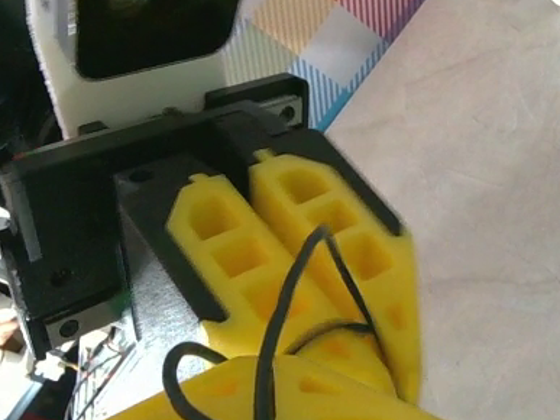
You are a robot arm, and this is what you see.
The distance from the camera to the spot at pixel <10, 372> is 1.30 meters.
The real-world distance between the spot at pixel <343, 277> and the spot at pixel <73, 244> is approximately 0.07 meters.
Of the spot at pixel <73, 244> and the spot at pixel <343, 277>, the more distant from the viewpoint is the spot at pixel <73, 244>.
